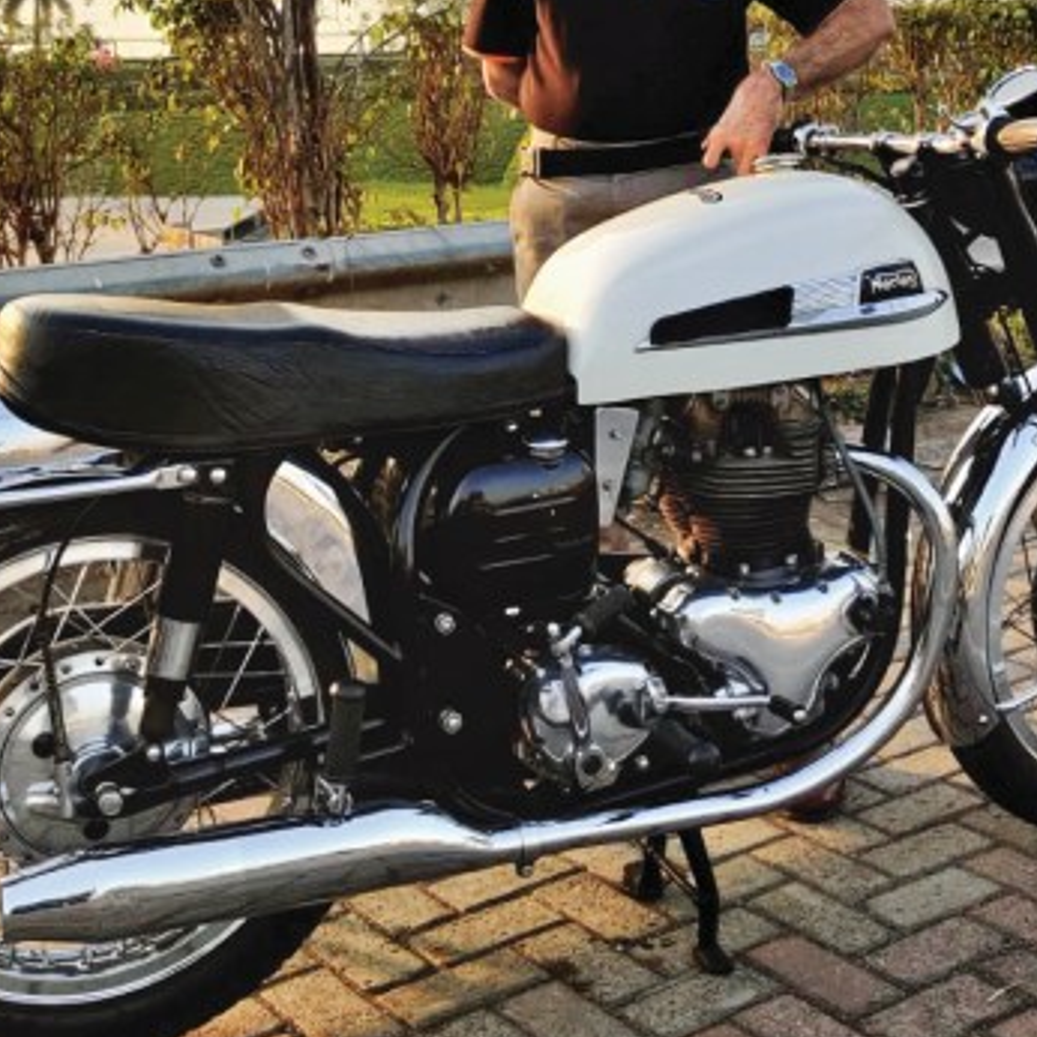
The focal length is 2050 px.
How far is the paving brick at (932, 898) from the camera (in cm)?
369.5
